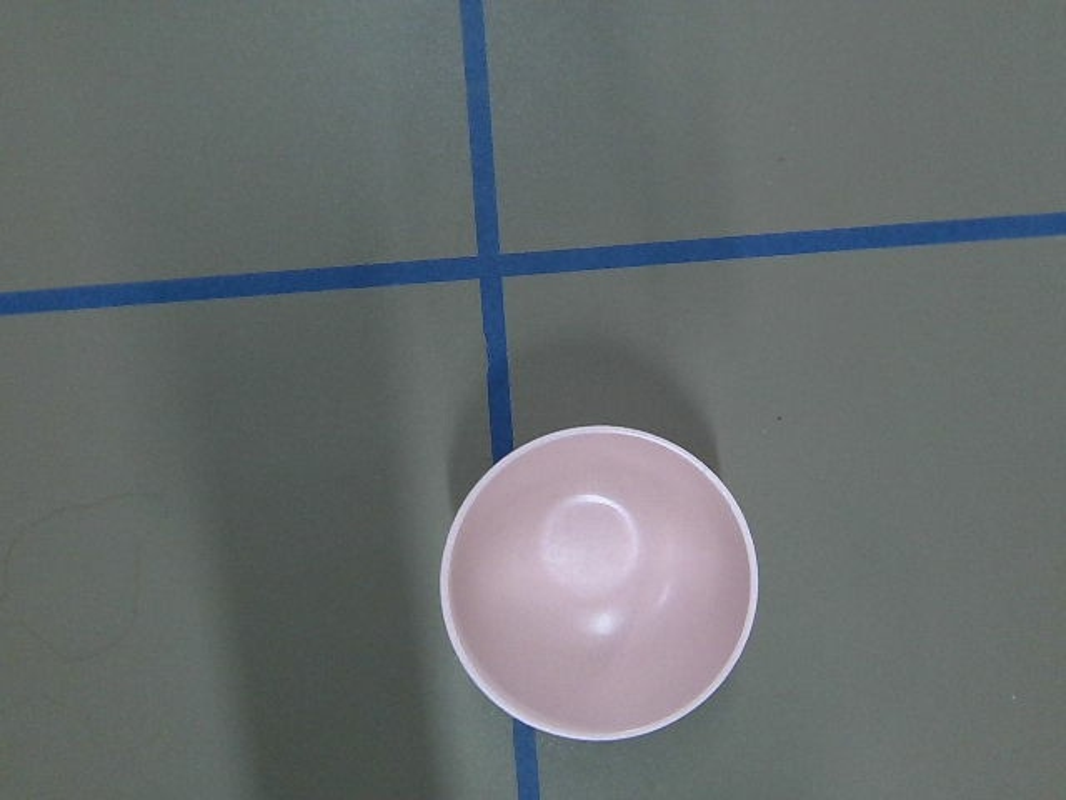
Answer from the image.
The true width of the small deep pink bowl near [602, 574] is 4.8 in.
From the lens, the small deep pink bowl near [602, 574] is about 13.8 in away.
